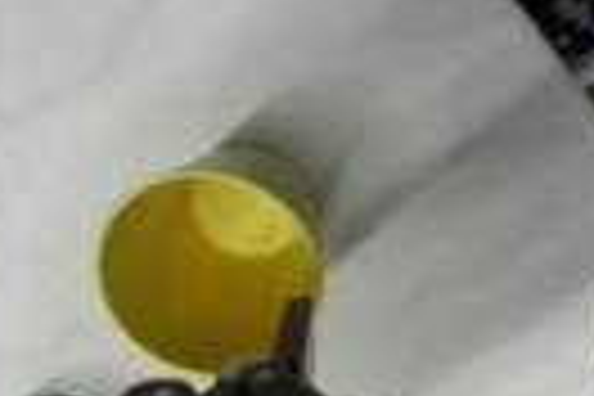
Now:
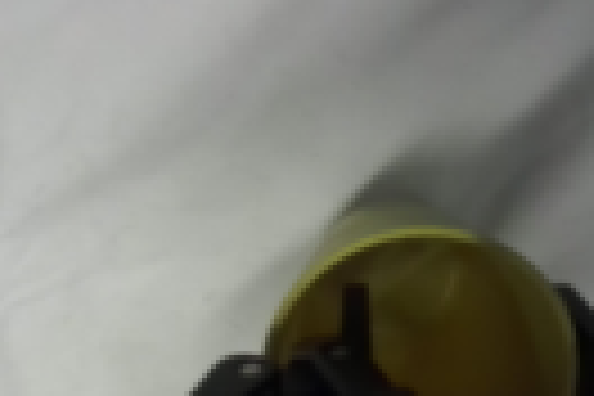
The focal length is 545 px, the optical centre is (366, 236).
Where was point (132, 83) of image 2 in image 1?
[35, 39]
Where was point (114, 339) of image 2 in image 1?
[30, 246]
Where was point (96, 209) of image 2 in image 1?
[11, 140]
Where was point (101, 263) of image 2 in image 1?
[17, 184]
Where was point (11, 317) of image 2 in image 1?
out of view
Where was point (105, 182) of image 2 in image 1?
[17, 119]
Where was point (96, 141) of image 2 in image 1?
[9, 85]
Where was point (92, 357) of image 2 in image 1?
[13, 259]
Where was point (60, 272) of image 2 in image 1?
out of view
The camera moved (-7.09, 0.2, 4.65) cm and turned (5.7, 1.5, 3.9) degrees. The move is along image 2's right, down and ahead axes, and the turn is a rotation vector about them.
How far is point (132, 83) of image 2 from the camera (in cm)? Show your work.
Match in image 1: (35, 39)
Lens distortion: small
Without the rotation = (35, 39) rotated by (-5.7, -1.5, -3.9) degrees = (14, 118)
Disparity in x = 14 - 132 = -118 px
Pixels from centre = 14 - 366 = -352 px
Depth = (focal length * move right - pixels from centre * move ahead) / disparity = (545 * (-7.09) - (-352) * 4.65) / (-118) = (-3864.05 - (-1636.8)) / (-118) = -2227.25 / (-118) = 18.9 cm
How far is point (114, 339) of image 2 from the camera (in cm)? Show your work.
Match in image 1: (30, 246)
Lens distortion: small
Without the rotation = (30, 246) rotated by (-5.7, -1.5, -3.9) degrees = (10, 325)
Disparity in x = 10 - 114 = -104 px
Pixels from centre = 10 - 366 = -356 px
Depth = (focal length * move right - pixels from centre * move ahead) / disparity = (545 * (-7.09) - (-356) * 4.65) / (-104) = (-3864.05 - (-1655.4)) / (-104) = -2208.65 / (-104) = 21.2 cm
